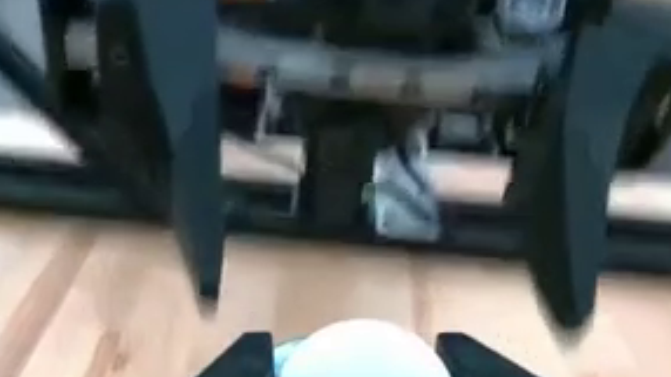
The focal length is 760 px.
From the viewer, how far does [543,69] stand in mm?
213

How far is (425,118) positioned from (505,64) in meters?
0.026

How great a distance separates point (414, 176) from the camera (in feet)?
1.884

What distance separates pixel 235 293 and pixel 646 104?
35.7cm

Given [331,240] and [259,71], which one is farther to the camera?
[331,240]

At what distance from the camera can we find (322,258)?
56.3 cm

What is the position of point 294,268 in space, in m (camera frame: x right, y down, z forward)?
(-0.031, 0.058, 0.546)

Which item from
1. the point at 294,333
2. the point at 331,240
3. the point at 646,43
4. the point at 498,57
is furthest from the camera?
the point at 331,240

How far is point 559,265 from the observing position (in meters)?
0.176

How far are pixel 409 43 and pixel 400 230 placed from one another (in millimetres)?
368

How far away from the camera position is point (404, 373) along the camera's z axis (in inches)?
3.49

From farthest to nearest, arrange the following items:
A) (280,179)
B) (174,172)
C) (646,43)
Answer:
1. (280,179)
2. (646,43)
3. (174,172)

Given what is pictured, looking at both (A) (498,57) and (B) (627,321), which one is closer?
(A) (498,57)

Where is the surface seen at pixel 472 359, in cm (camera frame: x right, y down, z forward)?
(1.7, 2.1, 9.3)

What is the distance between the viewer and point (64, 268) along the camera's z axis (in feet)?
1.683

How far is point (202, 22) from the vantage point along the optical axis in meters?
0.179

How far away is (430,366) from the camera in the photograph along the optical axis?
0.298 feet

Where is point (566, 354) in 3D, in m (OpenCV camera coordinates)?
(0.146, 0.107, 0.490)

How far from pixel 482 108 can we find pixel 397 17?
0.034 metres

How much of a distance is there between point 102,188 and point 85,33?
0.408m

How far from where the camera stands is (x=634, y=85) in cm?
19.0

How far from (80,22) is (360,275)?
380 mm

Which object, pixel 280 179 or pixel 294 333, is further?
pixel 280 179
